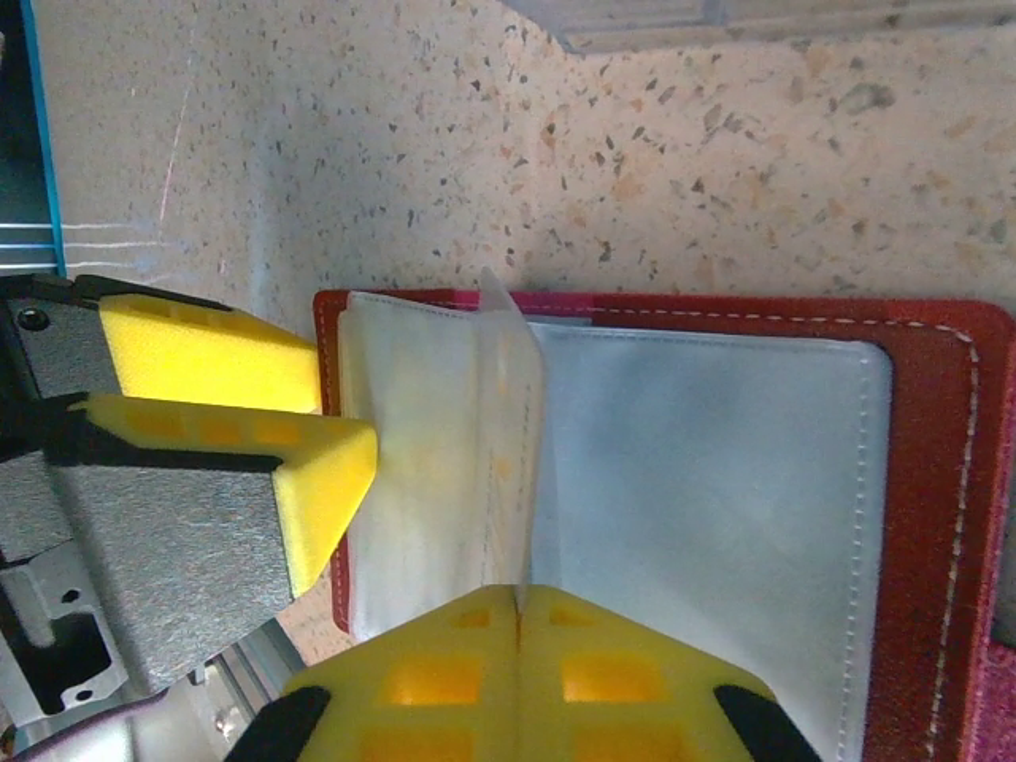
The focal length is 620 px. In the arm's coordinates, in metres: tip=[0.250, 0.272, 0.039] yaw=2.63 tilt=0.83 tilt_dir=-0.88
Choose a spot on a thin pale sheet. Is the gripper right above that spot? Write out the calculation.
Thin pale sheet: at (511, 445)
Going straight down, the gripper lands at: (611, 567)
Gap right in the picture ≈ -0.019 m
Gap up in the picture ≈ 0.020 m
Picture right, in the arm's axes = (cos(yaw), sin(yaw)) = (cos(2.63), sin(2.63)) = (-0.872, 0.490)
Picture up, in the arm's axes = (-sin(yaw), cos(yaw)) = (-0.490, -0.872)
Move = gap right × picture right + gap up × picture up = -0.019 × (-0.872, 0.490) + 0.020 × (-0.490, -0.872) = (0.007, -0.027) m
New position = tip + move = (0.250, 0.272) + (0.007, -0.027) = (0.257, 0.245) m
Distance to move = √(0.007² + (-0.027)²) = 0.028 m
Lined up (within 0.02 m)? 0.028 ≥ 0.02, so no
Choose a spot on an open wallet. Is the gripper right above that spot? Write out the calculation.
Open wallet: at (935, 477)
Going straight down, the gripper lands at: (611, 567)
Gap right in the picture ≈ 0.044 m
Gap up in the picture ≈ 0.027 m
Picture right, in the arm's axes = (cos(yaw), sin(yaw)) = (cos(2.63), sin(2.63)) = (-0.872, 0.490)
Picture up, in the arm's axes = (-sin(yaw), cos(yaw)) = (-0.490, -0.872)
Move = gap right × picture right + gap up × picture up = 0.044 × (-0.872, 0.490) + 0.027 × (-0.490, -0.872) = (-0.052, -0.002) m
New position = tip + move = (0.250, 0.272) + (-0.052, -0.002) = (0.198, 0.270) m
Distance to move = √((-0.052)² + (-0.002)²) = 0.052 m
Lined up (within 0.02 m)? 0.052 ≥ 0.02, so no
